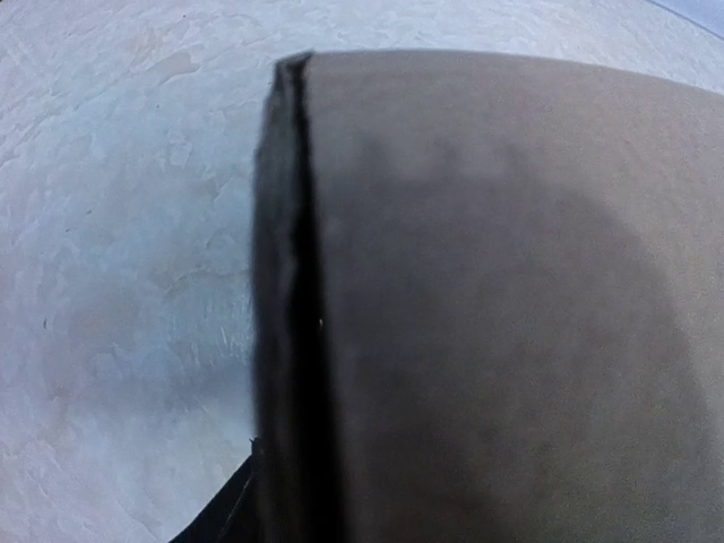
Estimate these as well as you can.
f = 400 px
I'm wondering how far pixel column 282, row 273 is from pixel column 389, row 60. Use centimetres. Return JSON. -> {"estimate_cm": 16.3}
Which of pixel column 25, row 359 and pixel column 82, row 23 is at the front, depth-wise? Return JSON. -> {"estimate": "pixel column 25, row 359"}
Give me the range from the camera to pixel column 143, row 19. Use centimetres. Return JSON. -> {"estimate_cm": 24.6}
What's the distance from my viewpoint to pixel column 282, row 273? Use centimetres. Return JSON. -> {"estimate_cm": 20.2}
Who's closer to the camera, pixel column 389, row 60 or pixel column 440, row 170? Return JSON. -> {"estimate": "pixel column 440, row 170"}
